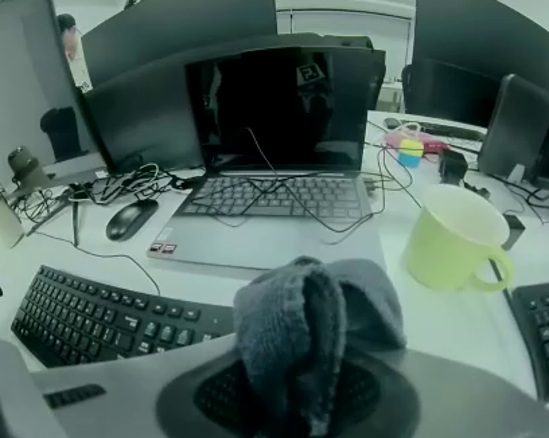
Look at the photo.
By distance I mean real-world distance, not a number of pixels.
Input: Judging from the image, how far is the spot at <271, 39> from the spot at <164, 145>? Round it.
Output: It's about 31 centimeters.
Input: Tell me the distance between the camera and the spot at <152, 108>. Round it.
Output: Roughly 36 centimeters from the viewpoint.
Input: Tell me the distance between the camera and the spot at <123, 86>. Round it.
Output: The camera is 33 centimeters from the spot at <123, 86>.
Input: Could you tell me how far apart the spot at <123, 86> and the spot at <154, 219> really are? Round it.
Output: It comes to 30 centimeters.
